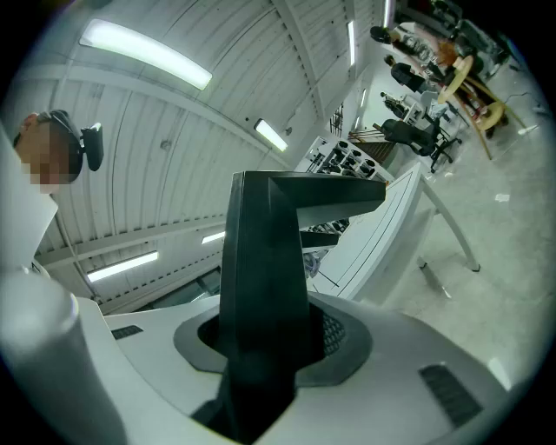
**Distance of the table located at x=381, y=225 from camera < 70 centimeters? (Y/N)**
Y.

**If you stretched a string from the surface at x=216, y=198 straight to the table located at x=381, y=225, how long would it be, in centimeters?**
289.5

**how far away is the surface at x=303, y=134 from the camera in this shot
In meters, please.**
3.537

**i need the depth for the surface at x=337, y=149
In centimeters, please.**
303.3

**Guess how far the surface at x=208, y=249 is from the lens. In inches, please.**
150.9

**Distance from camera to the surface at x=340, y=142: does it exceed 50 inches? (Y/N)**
Y.

